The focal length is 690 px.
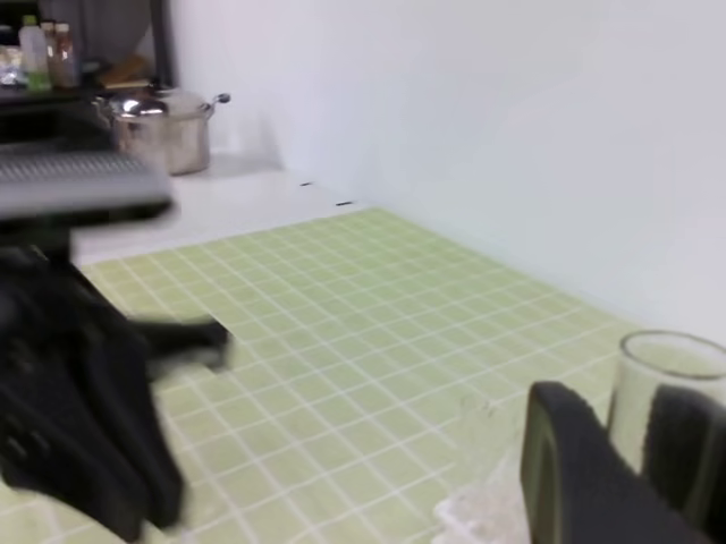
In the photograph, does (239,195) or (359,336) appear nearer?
(359,336)

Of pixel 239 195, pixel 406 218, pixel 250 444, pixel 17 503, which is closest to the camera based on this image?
pixel 17 503

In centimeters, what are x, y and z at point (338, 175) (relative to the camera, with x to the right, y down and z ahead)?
(-2.3, -22.0, 130.7)

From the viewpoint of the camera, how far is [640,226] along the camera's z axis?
0.798 metres

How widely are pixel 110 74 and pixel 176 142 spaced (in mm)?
662

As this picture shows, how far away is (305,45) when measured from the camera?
1.300 meters

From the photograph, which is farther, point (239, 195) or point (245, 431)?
point (239, 195)

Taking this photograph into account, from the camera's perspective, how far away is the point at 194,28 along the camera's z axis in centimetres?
168.2

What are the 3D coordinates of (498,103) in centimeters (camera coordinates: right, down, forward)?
(20.0, -25.3, 93.6)

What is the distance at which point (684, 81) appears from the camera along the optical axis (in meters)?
0.716

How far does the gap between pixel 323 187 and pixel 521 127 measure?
0.526 meters

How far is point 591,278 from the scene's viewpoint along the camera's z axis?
0.872m

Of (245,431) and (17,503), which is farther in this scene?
(245,431)

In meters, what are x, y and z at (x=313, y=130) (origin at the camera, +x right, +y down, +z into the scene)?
(-0.072, -0.312, 1.343)

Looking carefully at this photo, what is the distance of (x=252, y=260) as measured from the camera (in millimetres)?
979

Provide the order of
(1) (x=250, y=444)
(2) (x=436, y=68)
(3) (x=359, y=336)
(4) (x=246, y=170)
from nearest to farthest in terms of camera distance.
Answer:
1. (1) (x=250, y=444)
2. (3) (x=359, y=336)
3. (2) (x=436, y=68)
4. (4) (x=246, y=170)

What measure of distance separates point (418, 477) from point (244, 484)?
14.0 cm

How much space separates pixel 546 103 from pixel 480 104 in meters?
0.117

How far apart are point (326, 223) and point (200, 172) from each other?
43.1 cm

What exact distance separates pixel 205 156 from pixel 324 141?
30.4 cm

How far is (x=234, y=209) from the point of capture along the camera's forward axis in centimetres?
122.2

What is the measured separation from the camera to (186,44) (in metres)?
1.741

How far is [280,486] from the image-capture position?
1.794 feet
